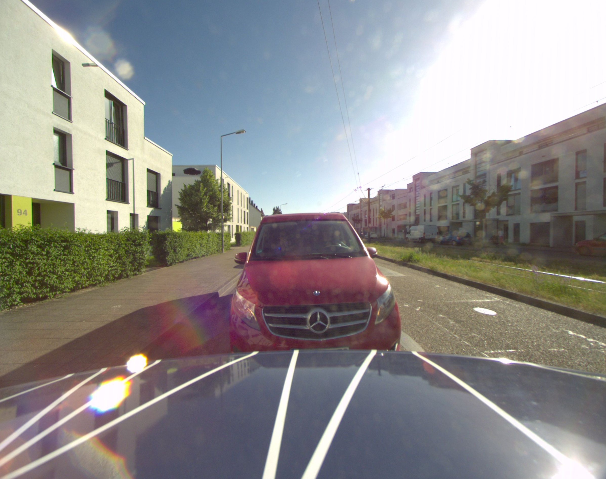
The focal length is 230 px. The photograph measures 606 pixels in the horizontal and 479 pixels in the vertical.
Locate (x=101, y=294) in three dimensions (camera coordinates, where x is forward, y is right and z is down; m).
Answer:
(5.77, -5.18, 1.40)

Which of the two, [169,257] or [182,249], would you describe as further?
[182,249]

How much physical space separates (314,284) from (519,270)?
11.4 m

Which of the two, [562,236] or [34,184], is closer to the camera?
[34,184]

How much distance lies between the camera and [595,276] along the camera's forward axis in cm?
841

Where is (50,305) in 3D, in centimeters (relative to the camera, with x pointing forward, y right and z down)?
(485, -550, 143)

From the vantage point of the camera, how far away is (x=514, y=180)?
2720 cm

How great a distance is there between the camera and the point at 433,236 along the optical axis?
1233 inches

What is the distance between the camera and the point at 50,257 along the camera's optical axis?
4.74m

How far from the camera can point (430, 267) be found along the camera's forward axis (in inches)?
345

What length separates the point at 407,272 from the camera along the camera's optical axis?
8933mm

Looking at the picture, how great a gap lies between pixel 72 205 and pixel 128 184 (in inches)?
134

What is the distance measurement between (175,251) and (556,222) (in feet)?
95.7

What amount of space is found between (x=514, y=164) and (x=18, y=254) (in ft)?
126

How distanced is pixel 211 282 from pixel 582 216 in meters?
30.9

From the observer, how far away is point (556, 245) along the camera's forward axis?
66.7 ft

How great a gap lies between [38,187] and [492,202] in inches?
1181

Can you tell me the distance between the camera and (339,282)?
8.35ft

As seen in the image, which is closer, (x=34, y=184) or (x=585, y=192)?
(x=34, y=184)

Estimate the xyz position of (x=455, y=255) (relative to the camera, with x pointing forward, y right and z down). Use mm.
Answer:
(14490, 9361, 1004)

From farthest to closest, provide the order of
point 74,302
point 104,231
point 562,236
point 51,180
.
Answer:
point 562,236
point 104,231
point 51,180
point 74,302

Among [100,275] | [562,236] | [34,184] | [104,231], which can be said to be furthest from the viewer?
[562,236]

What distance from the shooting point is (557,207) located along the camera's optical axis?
74.9 feet
